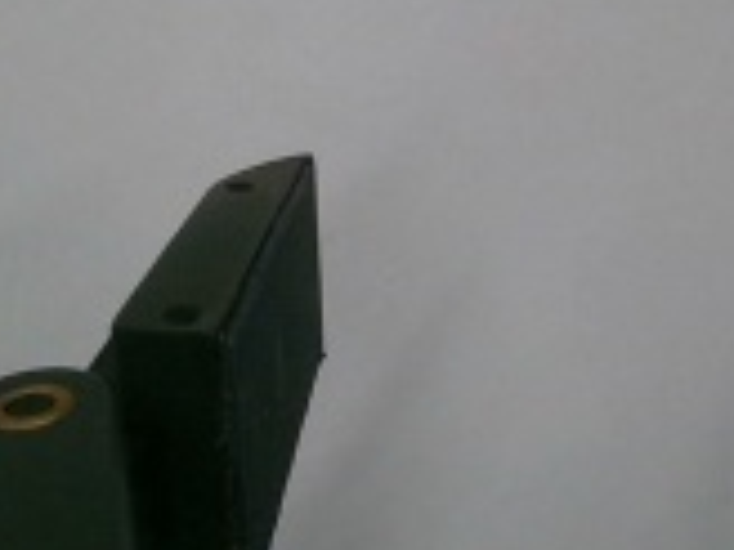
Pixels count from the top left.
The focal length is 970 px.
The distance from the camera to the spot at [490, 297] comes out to 6.8 inches.
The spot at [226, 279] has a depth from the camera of 3.2 inches.
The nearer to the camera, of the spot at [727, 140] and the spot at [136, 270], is the spot at [136, 270].
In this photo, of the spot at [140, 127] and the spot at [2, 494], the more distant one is the spot at [140, 127].
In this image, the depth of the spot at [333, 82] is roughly 7.3 inches.
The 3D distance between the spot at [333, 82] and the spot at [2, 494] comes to 5.3 inches.
